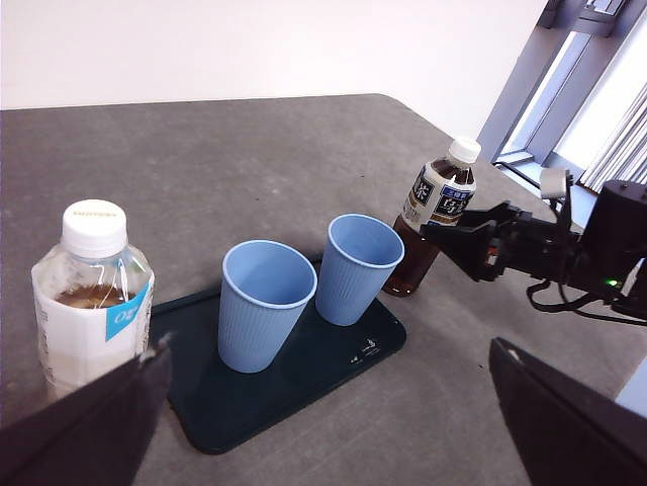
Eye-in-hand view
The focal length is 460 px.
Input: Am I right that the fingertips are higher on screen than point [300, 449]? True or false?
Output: True.
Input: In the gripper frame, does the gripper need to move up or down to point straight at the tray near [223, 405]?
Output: It's down.
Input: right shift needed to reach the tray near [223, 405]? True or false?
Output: false
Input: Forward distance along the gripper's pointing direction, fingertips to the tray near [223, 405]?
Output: 228 mm from the fingertips.
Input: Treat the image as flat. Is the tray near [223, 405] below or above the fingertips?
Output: In the image, the tray near [223, 405] is below the fingertips.
